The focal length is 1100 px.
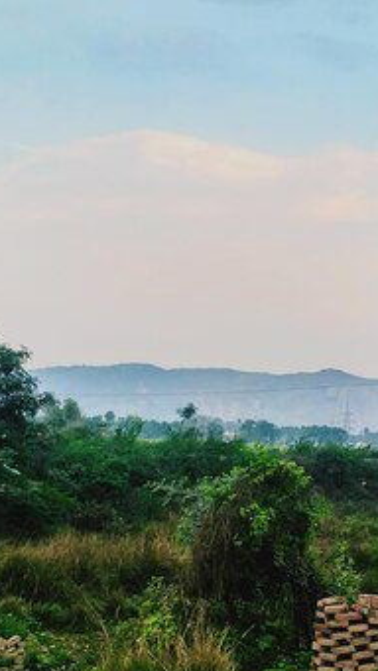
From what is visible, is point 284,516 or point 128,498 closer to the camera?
point 284,516

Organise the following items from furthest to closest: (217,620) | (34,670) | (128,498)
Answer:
(128,498), (34,670), (217,620)

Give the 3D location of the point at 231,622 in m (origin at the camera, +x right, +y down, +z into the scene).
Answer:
(0.45, 3.07, 11.56)

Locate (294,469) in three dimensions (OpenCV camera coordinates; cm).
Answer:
(116, 148, 1205)

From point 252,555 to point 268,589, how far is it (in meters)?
0.47

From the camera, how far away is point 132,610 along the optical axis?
16.0 meters

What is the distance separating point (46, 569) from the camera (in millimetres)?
17050

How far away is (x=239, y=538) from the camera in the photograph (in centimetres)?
1166

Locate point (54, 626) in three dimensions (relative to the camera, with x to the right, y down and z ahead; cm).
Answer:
(-195, 420, 1565)

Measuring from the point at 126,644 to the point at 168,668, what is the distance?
117 centimetres

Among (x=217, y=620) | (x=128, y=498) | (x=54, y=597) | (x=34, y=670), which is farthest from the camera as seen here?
(x=128, y=498)

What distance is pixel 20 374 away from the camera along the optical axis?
84.0 feet

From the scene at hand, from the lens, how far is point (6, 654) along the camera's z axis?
44.7 ft

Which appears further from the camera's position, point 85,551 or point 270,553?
point 85,551

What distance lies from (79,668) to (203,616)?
3368 millimetres

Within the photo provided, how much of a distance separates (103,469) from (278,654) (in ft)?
57.1

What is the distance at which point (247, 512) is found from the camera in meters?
11.6

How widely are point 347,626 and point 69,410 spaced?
127 ft

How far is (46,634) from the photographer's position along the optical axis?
15.0m

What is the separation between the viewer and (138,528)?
82.2 feet

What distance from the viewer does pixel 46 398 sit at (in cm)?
2634

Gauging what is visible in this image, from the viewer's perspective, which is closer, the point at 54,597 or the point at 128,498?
the point at 54,597

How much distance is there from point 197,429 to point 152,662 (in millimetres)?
27377
